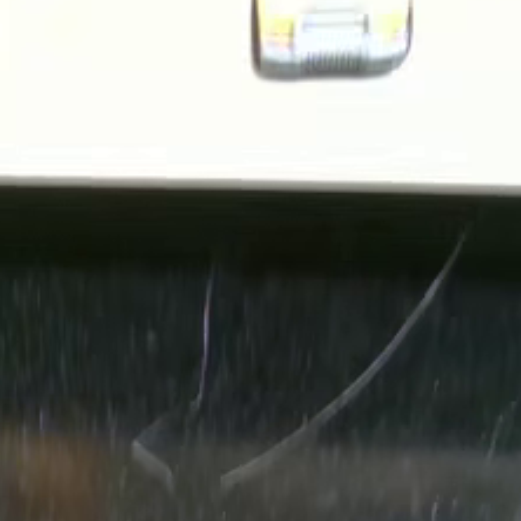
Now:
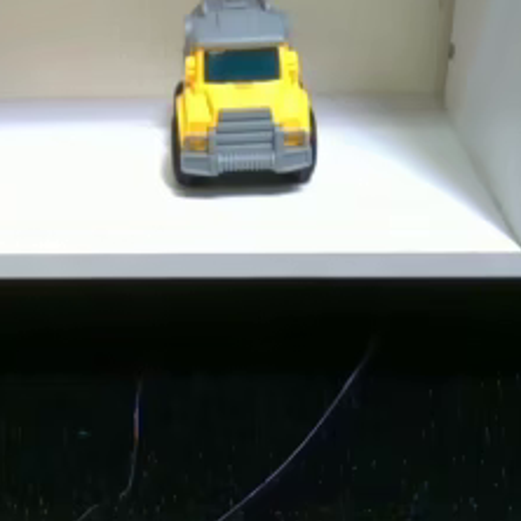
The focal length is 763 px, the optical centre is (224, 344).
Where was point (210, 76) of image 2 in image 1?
out of view
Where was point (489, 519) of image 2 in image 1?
out of view
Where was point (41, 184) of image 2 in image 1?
[107, 68]
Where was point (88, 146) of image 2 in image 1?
[157, 23]
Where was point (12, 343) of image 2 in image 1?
[77, 236]
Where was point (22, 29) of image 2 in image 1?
out of view
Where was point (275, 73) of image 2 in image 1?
out of view
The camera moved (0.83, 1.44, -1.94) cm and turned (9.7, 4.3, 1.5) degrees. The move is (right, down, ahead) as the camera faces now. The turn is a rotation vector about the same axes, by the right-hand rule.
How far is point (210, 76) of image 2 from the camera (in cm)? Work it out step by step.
Same point in image 1: out of view, so can't triangulate
Estimated depth ≈ 32.5 cm
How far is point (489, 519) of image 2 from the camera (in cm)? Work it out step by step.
Same point in image 1: out of view, so can't triangulate
Estimated depth ≈ 30.6 cm
